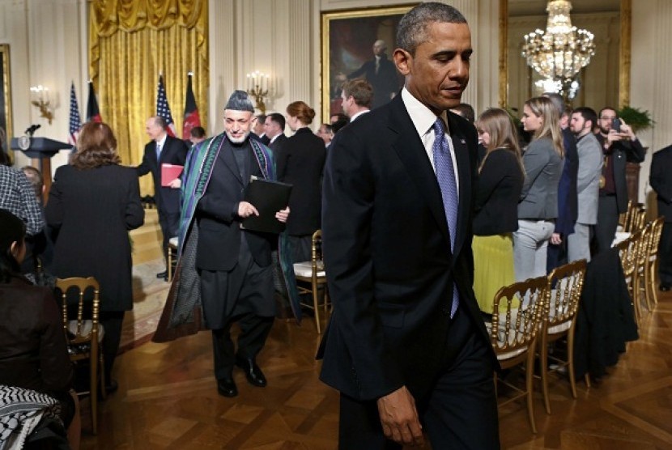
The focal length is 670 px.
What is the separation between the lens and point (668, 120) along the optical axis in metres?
9.92

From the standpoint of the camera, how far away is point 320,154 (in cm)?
627

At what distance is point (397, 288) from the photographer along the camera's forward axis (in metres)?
1.77

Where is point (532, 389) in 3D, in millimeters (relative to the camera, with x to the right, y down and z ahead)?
(1161, 974, 3967)

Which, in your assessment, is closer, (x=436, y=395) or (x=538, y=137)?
(x=436, y=395)

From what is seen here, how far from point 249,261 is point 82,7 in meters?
10.7

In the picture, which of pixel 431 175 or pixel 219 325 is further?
pixel 219 325

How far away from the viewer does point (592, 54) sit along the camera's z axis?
32.7ft

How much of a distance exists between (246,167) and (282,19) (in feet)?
26.1

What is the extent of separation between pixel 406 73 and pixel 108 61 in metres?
12.4

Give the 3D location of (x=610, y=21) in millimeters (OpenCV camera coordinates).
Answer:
(4124, -3064, 10094)

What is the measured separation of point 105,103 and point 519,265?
1062 centimetres

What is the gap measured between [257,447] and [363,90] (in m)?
2.75

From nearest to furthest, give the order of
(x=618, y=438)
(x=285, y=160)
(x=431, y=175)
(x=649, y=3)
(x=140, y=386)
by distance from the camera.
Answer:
(x=431, y=175)
(x=618, y=438)
(x=140, y=386)
(x=285, y=160)
(x=649, y=3)

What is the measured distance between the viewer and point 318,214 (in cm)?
636

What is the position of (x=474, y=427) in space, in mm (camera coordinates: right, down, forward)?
(378, 556, 1839)

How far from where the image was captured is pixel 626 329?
426cm

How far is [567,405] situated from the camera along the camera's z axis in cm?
394

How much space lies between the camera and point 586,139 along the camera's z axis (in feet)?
19.6

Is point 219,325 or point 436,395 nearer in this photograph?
point 436,395

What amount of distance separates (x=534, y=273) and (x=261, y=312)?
203 cm

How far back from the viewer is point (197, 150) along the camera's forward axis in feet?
13.1

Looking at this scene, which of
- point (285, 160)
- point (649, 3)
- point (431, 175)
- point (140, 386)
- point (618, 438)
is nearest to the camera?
point (431, 175)
